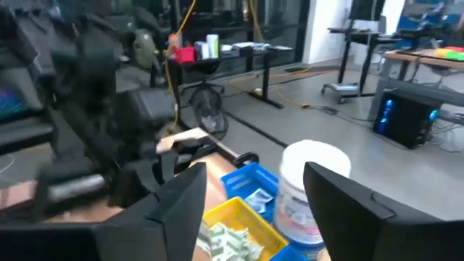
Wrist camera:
Give the two-axis move, ignoring depth, that centers the gripper on the yellow bin at <232, 235>. (in cm)
It needs 1.9 cm left and 29.2 cm down.
Would the hand remain short of the yellow bin at <232, 235> following a 10 cm forward move along its axis?
Yes
